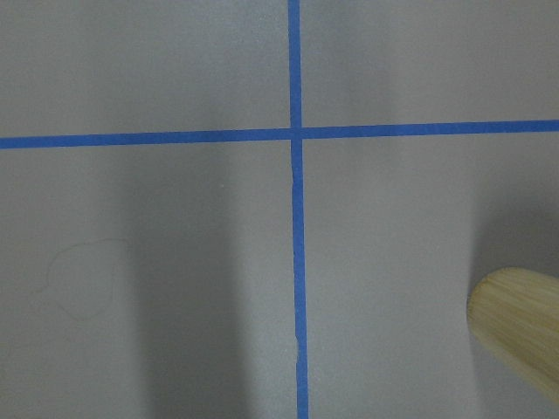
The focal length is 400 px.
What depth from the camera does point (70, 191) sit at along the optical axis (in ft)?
1.187

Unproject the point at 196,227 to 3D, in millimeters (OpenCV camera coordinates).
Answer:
(-75, 17, 361)

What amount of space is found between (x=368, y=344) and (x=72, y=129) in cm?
32.6

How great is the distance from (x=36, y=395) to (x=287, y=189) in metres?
0.299

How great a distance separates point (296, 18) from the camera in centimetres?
35.0

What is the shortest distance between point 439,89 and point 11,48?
0.379 meters

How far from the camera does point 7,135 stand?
36.1 centimetres

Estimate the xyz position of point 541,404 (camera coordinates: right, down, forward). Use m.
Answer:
(0.234, 0.176, 0.359)

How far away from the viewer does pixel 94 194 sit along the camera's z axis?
0.362 m

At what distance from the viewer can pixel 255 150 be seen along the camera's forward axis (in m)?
0.357

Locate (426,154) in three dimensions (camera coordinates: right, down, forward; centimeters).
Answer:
(12.8, -4.7, 35.3)

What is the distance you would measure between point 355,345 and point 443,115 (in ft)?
0.711

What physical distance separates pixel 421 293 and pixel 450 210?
0.077 meters

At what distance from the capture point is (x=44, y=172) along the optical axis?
0.362m

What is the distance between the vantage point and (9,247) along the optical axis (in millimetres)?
365

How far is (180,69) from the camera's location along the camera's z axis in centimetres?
35.5

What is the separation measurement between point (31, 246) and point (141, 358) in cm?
14.1

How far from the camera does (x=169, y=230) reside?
36.1 cm
